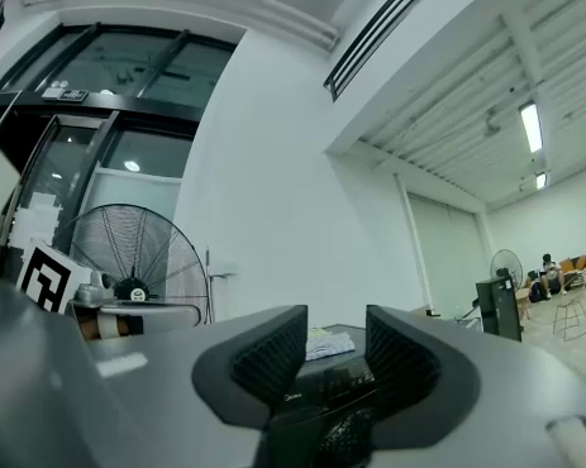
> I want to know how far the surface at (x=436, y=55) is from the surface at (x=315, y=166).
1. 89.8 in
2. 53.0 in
2
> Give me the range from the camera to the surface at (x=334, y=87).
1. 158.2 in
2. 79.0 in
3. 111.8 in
2
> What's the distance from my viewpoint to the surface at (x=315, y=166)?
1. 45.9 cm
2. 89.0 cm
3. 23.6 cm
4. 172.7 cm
4
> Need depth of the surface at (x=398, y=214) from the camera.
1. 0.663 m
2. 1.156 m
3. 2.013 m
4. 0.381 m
3
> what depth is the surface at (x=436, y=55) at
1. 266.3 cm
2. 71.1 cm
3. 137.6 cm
2
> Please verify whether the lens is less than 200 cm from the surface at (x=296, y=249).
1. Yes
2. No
1
